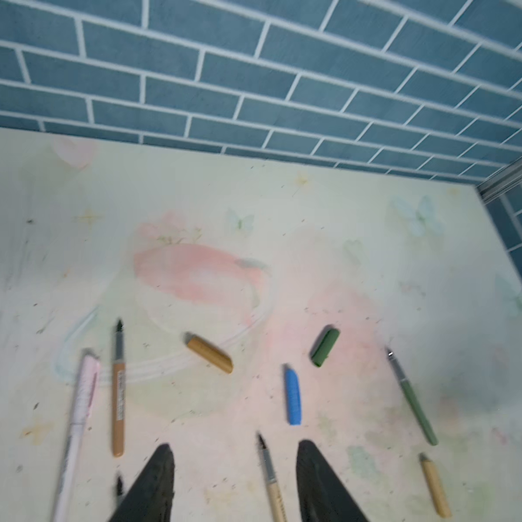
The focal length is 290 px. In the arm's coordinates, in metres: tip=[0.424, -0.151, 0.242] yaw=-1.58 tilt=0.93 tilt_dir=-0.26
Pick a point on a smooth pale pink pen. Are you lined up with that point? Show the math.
Smooth pale pink pen: at (89, 366)
Where the gripper would land if lowered vertically: (157, 438)
Error right in the picture ≈ -0.073 m
Error up in the picture ≈ 0.060 m
Picture right, in the arm's axes = (cos(yaw), sin(yaw)) = (cos(-1.58), sin(-1.58)) = (-0.009, -1.000)
Picture up, in the arm's axes = (-sin(yaw), cos(yaw)) = (1.000, -0.009)
Move = error right × picture right + error up × picture up = -0.073 × (-0.009, -1.000) + 0.060 × (1.000, -0.009) = (0.061, 0.072) m
Target = tip + move = (0.424, -0.151) + (0.061, 0.072) = (0.485, -0.079) m
Distance to move = √(0.061² + 0.072²) = 0.094 m
Lined up (within 0.02 m)? 0.094 ≥ 0.02, so no
